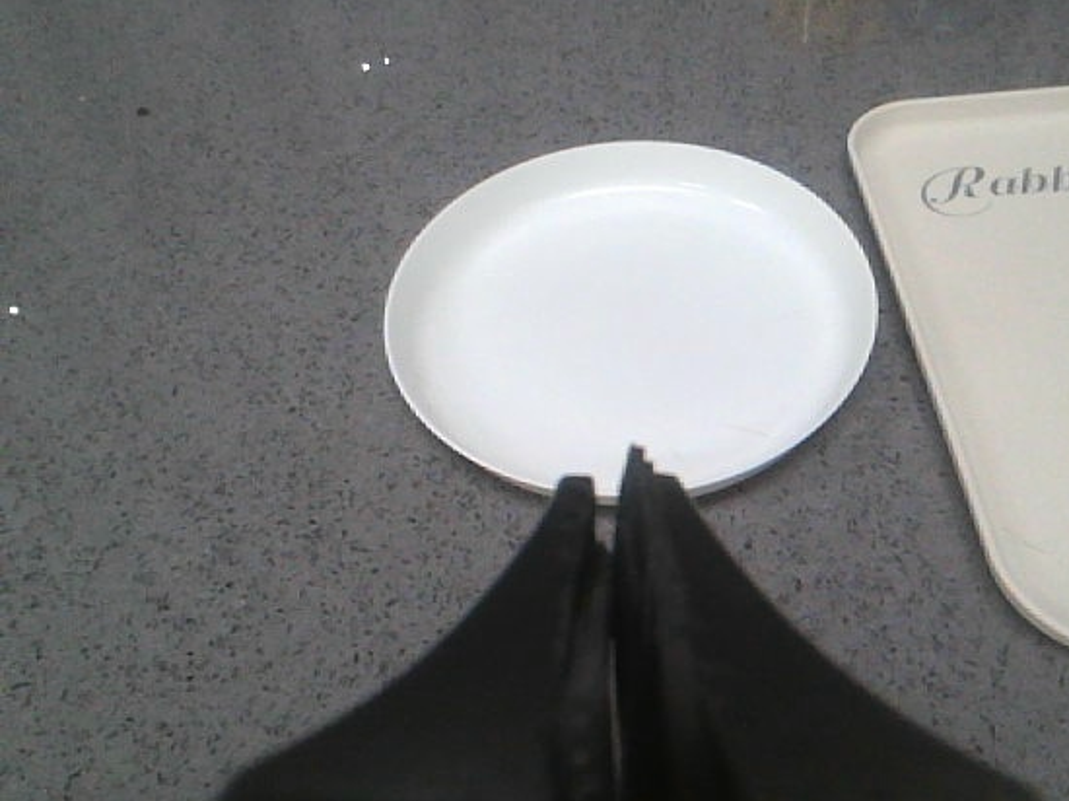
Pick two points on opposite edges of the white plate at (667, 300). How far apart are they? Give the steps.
Actual span ≈ 18.1 cm
Edge pixels: (385, 341), (875, 299)
Apparent span = √((875 − 385)² + (341 − 299)²) = 492 px
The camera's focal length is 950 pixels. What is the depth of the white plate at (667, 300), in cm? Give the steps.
Distance from the camera = focal length × actual span ÷ apparent span = 950 × 18.1 ÷ 492 = 34.9 cm
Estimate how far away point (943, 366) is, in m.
0.346
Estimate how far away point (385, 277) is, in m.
0.404
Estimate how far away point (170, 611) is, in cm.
30.2
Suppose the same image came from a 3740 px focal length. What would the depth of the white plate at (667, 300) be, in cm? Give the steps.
Distance from the camera = focal length × actual span ÷ apparent span = 3740 × 18.1 ÷ 492 = 137.6 cm
